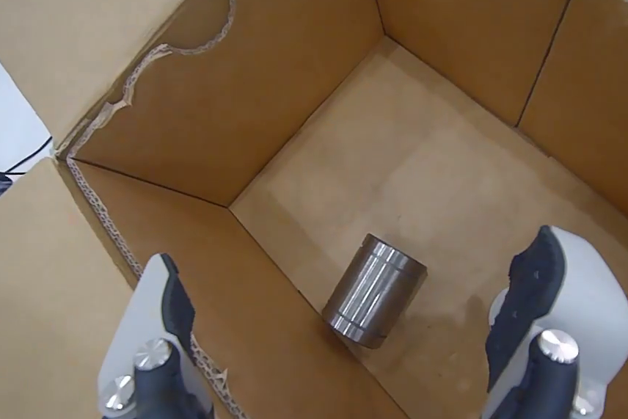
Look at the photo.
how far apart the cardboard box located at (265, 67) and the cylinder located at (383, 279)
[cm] 17.3 centimetres
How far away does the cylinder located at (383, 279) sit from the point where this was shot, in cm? 22.5 centimetres
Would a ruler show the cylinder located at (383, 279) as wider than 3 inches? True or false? false
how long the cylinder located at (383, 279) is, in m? 0.066 metres
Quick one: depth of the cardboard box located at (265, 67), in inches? 9.9 inches
